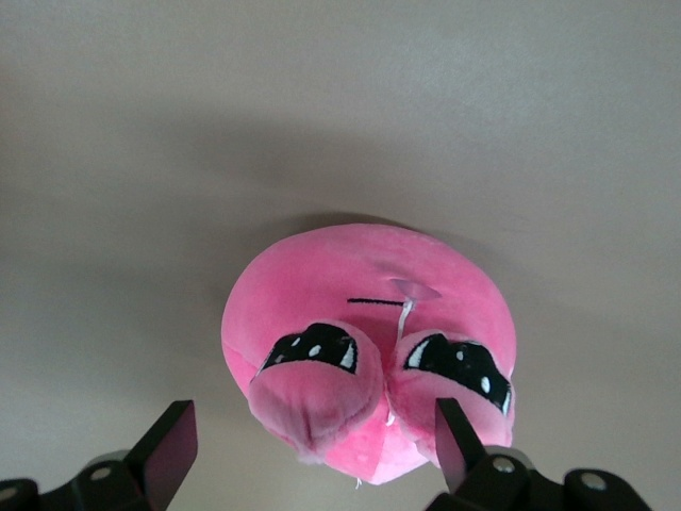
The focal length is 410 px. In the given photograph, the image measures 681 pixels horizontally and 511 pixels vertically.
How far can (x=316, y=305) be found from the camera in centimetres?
22.9

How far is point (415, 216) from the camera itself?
0.306 m

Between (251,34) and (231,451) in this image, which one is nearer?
(251,34)

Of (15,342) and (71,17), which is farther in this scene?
(15,342)

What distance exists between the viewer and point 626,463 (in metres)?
0.367

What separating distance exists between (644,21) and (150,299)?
1.329 ft

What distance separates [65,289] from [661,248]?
1.561 ft

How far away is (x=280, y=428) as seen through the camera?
168 mm

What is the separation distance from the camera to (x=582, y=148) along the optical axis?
28.0 centimetres

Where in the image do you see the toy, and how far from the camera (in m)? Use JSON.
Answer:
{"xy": [367, 357], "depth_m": 0.183}

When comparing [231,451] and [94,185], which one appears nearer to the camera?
[94,185]

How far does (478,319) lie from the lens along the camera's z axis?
23.5 centimetres

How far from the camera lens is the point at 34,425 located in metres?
0.404

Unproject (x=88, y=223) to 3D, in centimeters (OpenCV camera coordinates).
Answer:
(-20.4, -2.7, 32.8)

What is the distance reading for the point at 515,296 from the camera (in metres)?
0.321

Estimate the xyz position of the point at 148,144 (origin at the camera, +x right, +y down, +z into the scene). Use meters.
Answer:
(-0.144, -0.084, 0.303)

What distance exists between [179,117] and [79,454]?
357 mm

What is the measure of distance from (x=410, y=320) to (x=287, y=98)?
17.4cm
